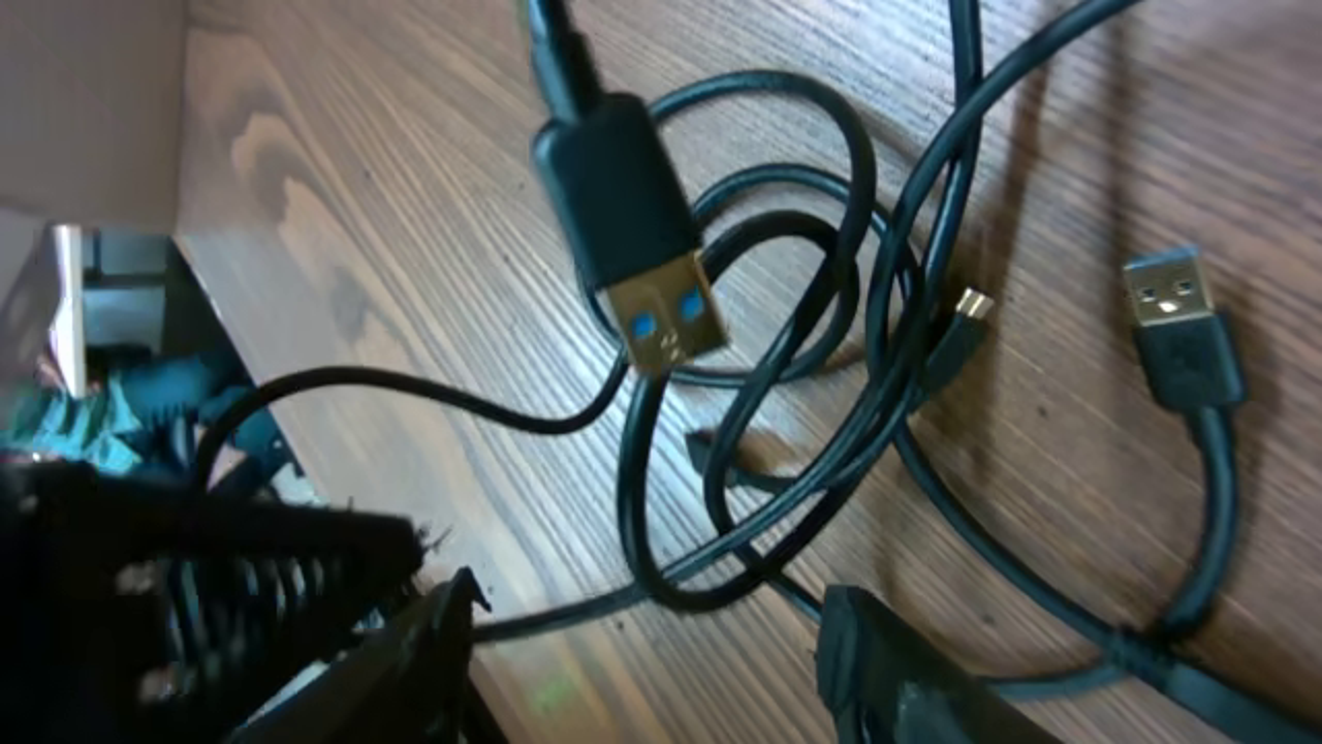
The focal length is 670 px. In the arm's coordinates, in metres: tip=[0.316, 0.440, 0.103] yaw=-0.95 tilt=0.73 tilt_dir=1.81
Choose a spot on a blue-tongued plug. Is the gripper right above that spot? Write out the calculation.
Blue-tongued plug: pixel (645, 236)
Where the gripper would land: (920, 446)
Offset right in the picture ≈ 0.011 m (measured parallel to the ground, though from here the point appears left of the landing spot)
Offset up in the picture ≈ 0.053 m
Picture right, in the arm's axes = (cos(yaw), sin(yaw)) = (cos(-0.95), sin(-0.95)) = (0.582, -0.813)
Picture up, in the arm's axes = (-sin(yaw), cos(yaw)) = (0.813, 0.582)
Move = offset right × picture right + offset up × picture up = 0.011 × (0.582, -0.813) + 0.053 × (0.813, 0.582) = (0.049, 0.022) m
New position = tip + move = (0.316, 0.440) + (0.049, 0.022) = (0.365, 0.462) m
Length of the move = √(0.049² + 0.022²) = 0.054 m
Lined up (within 0.02 m)? 0.054 ≥ 0.02, so no
